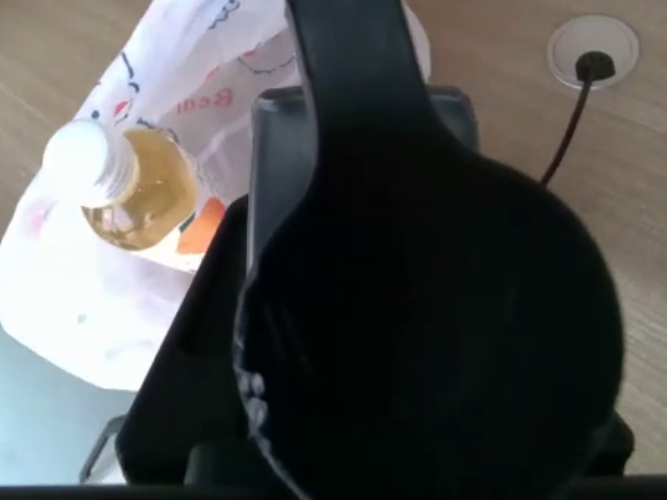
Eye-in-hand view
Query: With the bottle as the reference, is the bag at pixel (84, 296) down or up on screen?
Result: Down.
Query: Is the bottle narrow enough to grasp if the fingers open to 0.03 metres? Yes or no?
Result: No.
